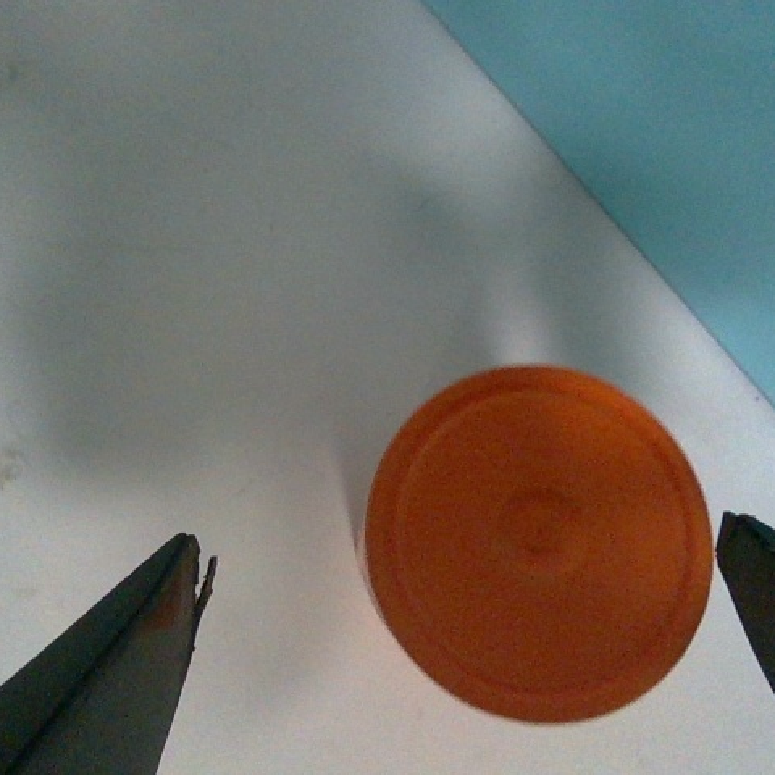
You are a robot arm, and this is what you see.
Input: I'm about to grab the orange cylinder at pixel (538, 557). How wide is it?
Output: 46 mm
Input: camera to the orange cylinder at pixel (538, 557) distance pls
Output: 84 mm
